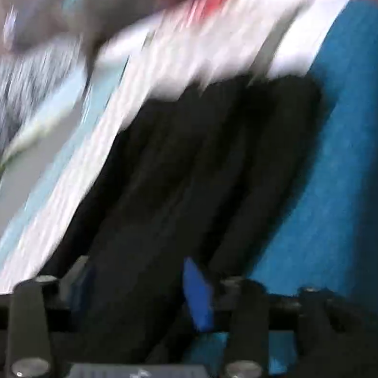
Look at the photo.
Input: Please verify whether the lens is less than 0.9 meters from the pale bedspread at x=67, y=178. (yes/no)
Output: yes
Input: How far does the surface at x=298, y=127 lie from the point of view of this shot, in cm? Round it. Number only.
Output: 18
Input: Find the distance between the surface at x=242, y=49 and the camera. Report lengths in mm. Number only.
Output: 316
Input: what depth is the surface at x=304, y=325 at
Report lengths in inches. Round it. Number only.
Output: 3
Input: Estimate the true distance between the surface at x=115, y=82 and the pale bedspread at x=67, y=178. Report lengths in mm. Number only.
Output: 183
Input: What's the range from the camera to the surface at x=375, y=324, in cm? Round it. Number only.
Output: 7
